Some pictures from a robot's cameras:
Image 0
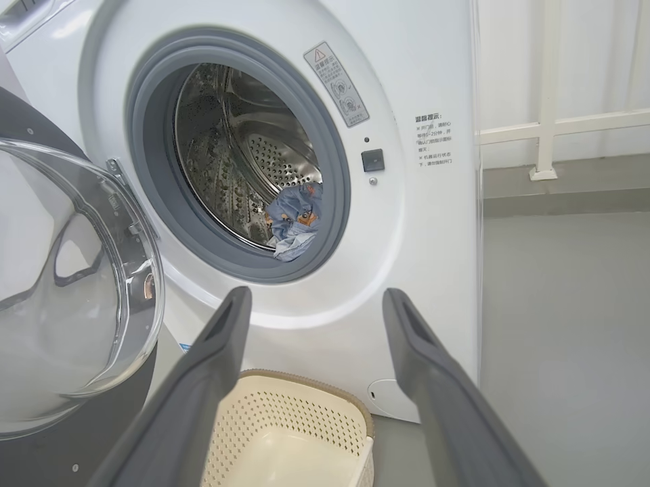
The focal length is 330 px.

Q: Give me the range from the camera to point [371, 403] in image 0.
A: Depth: 21.8 in.
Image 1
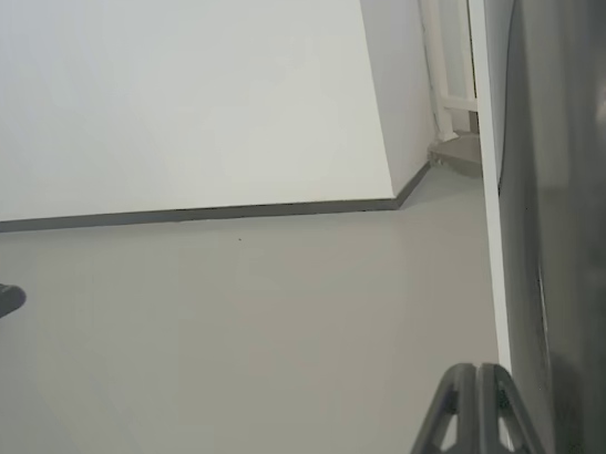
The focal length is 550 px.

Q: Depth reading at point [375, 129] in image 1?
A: 65.2 in or so.
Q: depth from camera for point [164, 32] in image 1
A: It's roughly 69.1 in from the lens.
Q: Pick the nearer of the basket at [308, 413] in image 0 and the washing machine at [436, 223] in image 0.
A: That's the washing machine.
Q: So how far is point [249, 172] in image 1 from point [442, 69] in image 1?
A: Straight line: 31.5 in.
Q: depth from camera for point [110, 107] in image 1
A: 75.0 in from the camera.
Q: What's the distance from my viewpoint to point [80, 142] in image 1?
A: Its depth is about 77.6 in.
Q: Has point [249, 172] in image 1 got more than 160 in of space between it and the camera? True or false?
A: false
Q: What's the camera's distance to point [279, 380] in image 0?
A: About 21.9 in.
